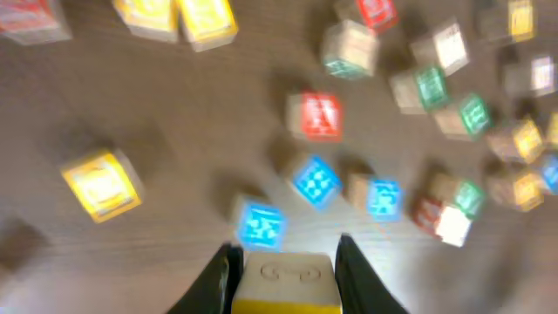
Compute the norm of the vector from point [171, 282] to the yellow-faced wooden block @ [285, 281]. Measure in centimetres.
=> 18.8cm
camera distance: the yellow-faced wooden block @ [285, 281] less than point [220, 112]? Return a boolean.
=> true
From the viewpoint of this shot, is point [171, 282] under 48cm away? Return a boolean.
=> true
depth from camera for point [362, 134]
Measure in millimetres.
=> 271mm
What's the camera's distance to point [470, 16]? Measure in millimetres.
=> 295mm
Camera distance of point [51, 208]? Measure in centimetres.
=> 19.6cm
